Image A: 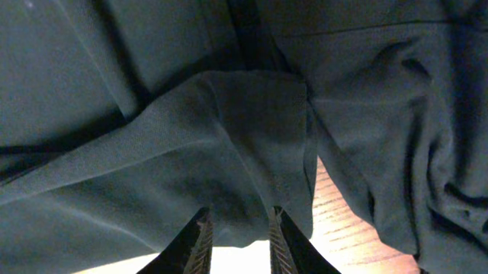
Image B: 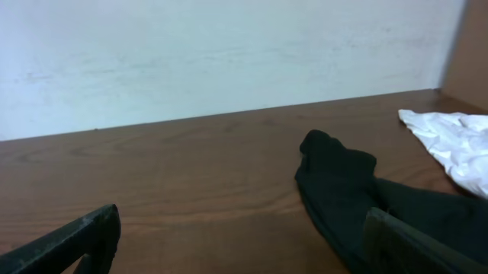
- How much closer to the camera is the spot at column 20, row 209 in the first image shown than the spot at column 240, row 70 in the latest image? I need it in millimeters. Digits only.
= 421
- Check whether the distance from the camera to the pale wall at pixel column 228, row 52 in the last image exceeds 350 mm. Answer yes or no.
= Yes.
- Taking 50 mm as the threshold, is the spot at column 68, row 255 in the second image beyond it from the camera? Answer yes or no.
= Yes.
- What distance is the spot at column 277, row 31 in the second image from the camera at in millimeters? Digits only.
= 543
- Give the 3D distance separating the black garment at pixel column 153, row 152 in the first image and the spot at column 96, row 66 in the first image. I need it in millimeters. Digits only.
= 54
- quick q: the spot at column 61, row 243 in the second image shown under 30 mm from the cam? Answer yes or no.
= No.
